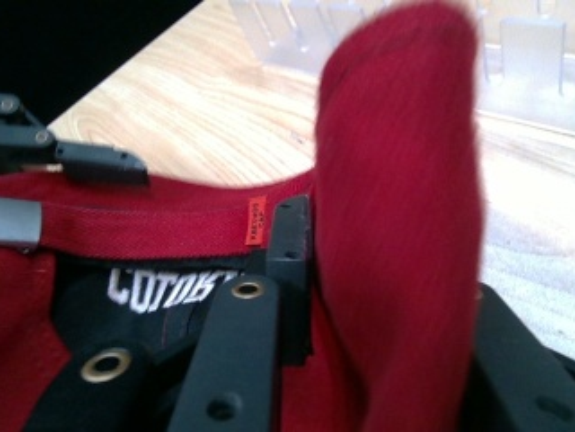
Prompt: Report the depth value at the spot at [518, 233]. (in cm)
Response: approximately 19.6 cm

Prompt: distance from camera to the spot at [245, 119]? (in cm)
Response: approximately 33.6 cm

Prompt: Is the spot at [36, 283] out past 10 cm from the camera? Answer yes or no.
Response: yes

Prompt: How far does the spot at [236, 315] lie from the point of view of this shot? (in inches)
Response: approximately 2.8 in

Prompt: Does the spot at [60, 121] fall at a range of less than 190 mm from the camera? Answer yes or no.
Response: no

